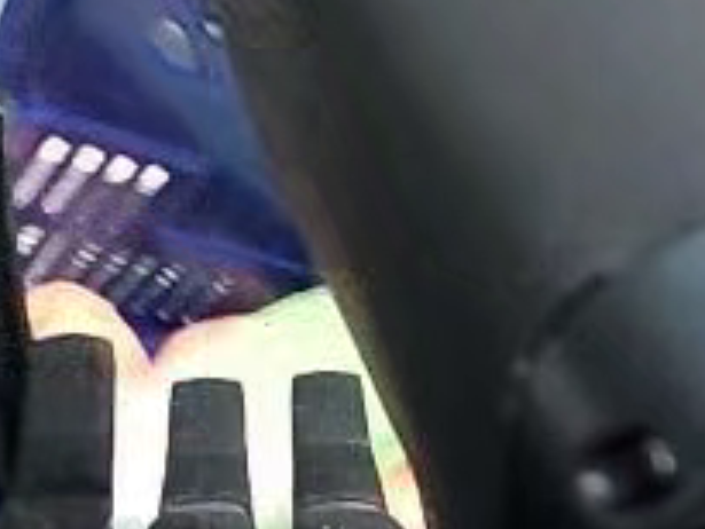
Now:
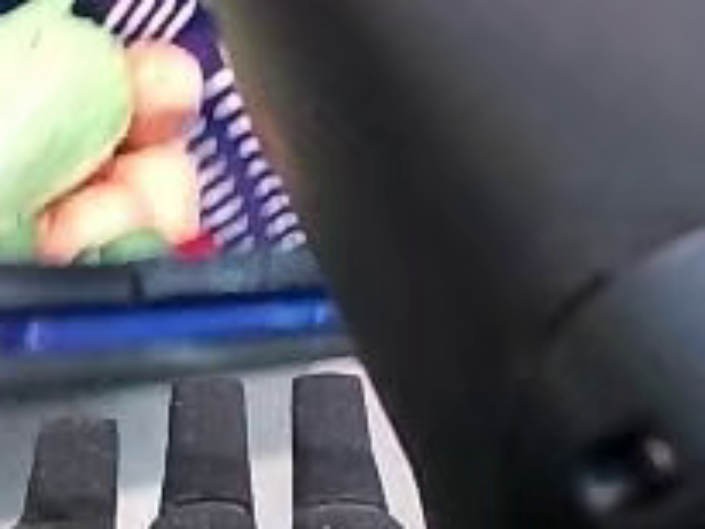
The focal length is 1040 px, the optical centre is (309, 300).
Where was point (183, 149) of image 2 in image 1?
hidden
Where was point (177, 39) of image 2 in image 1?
hidden
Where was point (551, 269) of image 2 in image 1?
on the gripper
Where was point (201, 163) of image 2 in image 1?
hidden
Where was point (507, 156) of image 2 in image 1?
on the gripper
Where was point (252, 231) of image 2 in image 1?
out of view
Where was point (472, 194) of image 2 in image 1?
on the gripper
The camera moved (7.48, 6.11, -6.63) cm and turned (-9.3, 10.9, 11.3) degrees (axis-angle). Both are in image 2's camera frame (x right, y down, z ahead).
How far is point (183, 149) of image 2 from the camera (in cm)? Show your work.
Match in image 1: hidden, so can't triangulate
Estimated depth ≈ 56.2 cm
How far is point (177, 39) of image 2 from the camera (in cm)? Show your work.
Match in image 1: hidden, so can't triangulate
Estimated depth ≈ 57.8 cm
